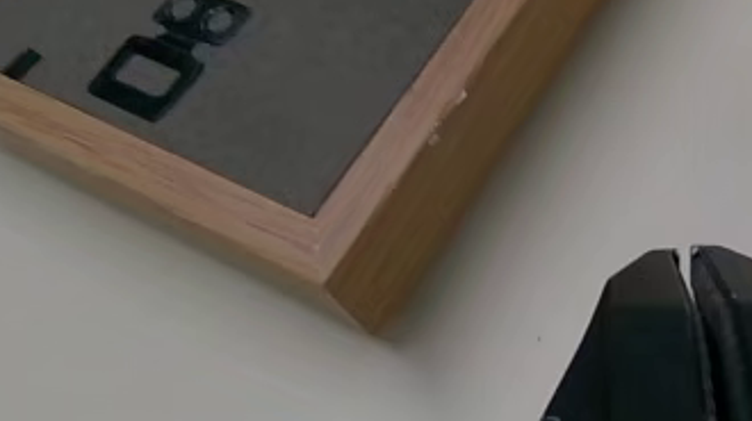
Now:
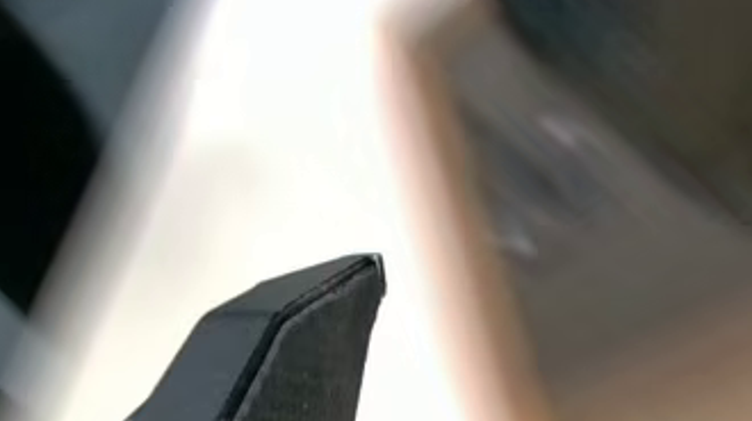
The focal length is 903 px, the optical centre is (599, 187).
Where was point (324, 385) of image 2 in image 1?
on the gripper
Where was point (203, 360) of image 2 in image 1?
on the gripper
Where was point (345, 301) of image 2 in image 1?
on the gripper
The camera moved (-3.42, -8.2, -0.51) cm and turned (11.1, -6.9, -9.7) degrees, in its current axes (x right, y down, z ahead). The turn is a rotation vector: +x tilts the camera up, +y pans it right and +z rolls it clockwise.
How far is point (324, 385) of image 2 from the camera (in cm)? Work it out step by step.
Match in image 1: it moves with the camera, so can't triangulate
Depth by eye ≈ 8.3 cm
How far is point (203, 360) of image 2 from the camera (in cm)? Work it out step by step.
Match in image 1: it moves with the camera, so can't triangulate
Depth by eye ≈ 7.2 cm
